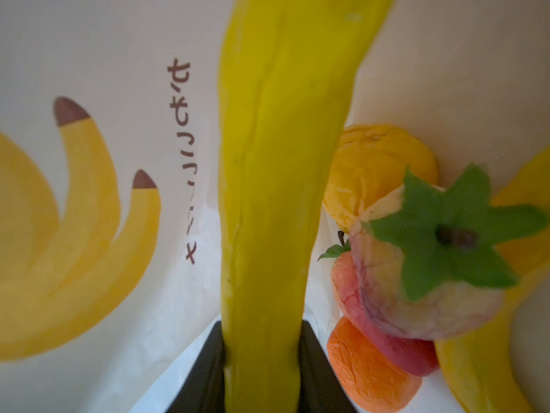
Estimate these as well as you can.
Question: In terms of depth, which comes first from the camera: the surface at x=319, y=380 or the surface at x=508, y=379?
Answer: surface at x=319, y=380

Question: Length of the straight line joining the surface at x=319, y=380 and the surface at x=395, y=151? Measure in centimetres.
Answer: 9.6

Question: What is the direct line distance between the surface at x=235, y=379 and the surface at x=402, y=144? Measure in centimetres.
Answer: 11.4

Question: What's the depth to the surface at x=253, y=390? Measure in centimetres.
Answer: 6.9

Question: i need the depth for the surface at x=235, y=379
Measure in centimetres.
Answer: 6.9

